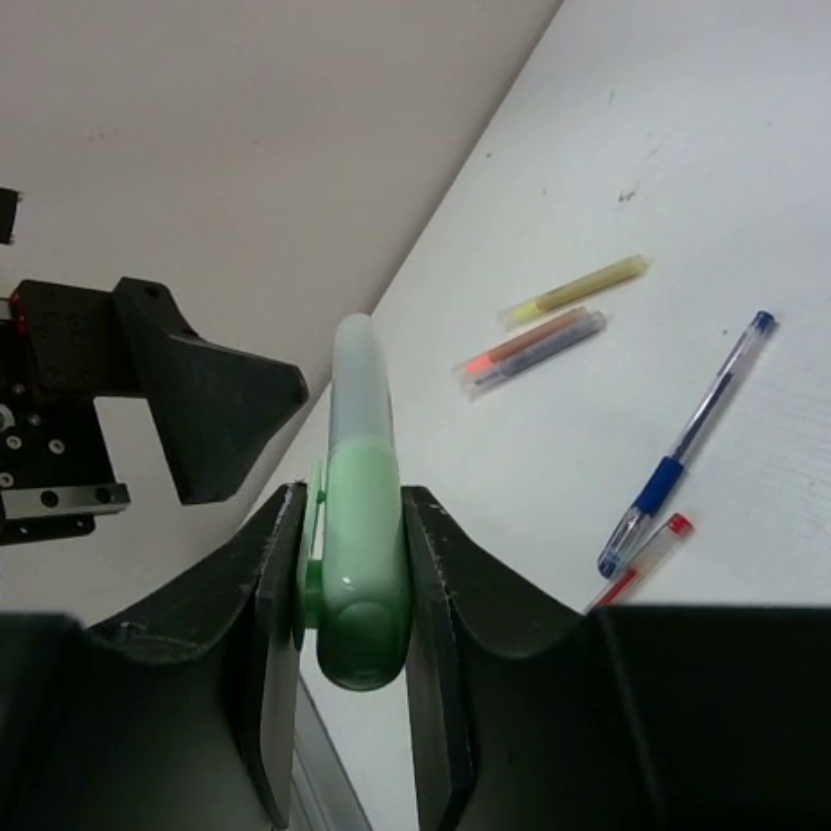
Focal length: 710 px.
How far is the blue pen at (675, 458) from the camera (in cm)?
34.7
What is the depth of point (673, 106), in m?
0.495
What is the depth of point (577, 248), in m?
0.505
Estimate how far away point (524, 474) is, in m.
0.431
